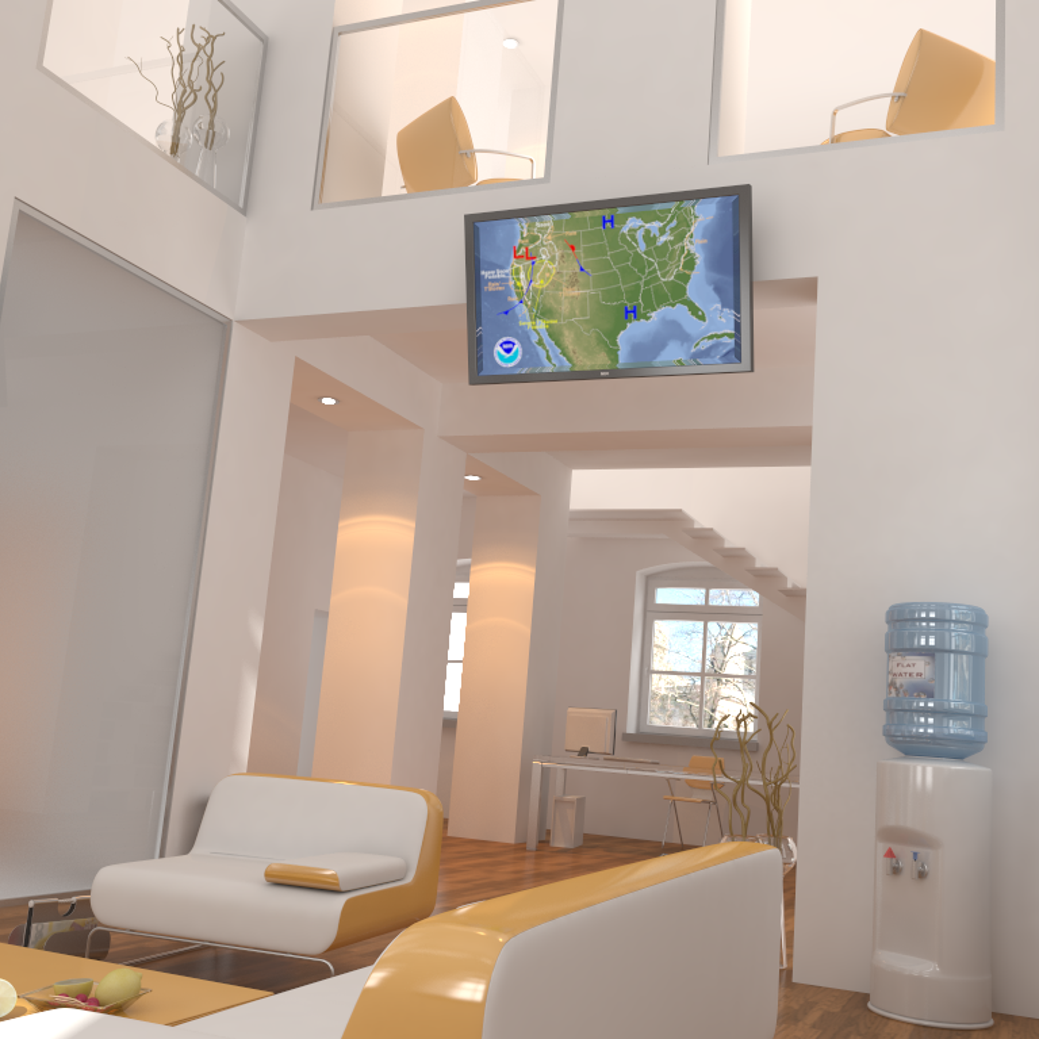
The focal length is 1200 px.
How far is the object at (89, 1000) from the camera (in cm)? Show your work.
Edge pixels: (19, 995), (135, 1000)
Real size ≈ 27.6 cm
Size in pixels = √((135 - 19)² + (1000 - 995)²) = 116 px
Distance = focal length × real size / size in pixels = 1200 × 27.6 / 116 = 285.5 cm
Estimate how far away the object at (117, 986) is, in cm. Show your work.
Edge pixels: (94, 988), (141, 988)
Real size ≈ 11.4 cm
Size in pixels = 141 - 94 = 47 px
Distance = focal length × real size / size in pixels = 1200 × 11.4 / 47 = 291.1 cm
